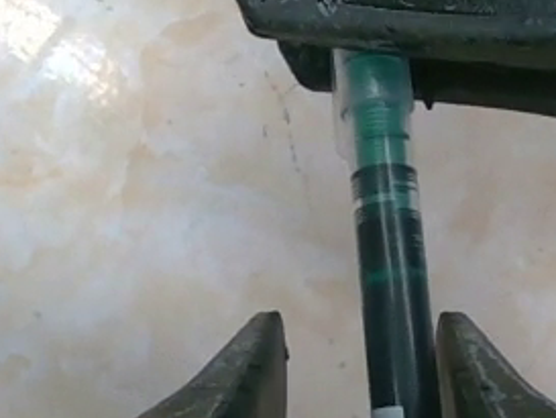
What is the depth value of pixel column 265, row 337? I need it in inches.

roughly 5.2 inches

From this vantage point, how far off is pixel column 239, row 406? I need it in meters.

roughly 0.102 meters

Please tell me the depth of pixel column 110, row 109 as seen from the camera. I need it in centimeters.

roughly 26.4 centimeters

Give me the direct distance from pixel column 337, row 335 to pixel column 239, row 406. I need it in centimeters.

roughly 18.4 centimeters

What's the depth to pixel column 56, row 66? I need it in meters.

roughly 0.260 meters

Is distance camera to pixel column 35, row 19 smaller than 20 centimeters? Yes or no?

no

